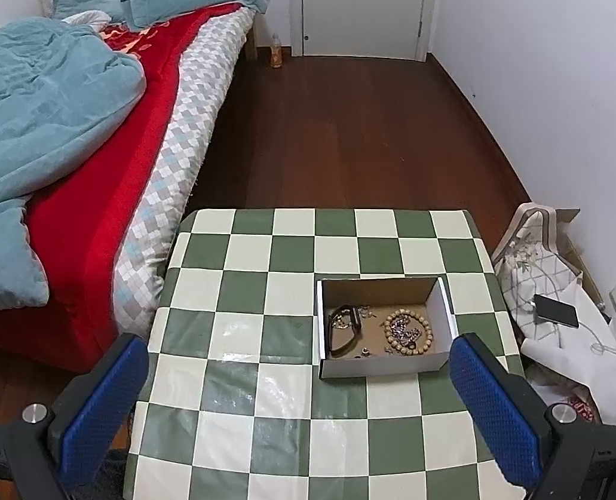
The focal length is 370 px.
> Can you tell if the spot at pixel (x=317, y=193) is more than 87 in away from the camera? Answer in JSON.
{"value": false}
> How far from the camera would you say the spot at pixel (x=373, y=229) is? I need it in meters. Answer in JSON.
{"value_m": 0.657}
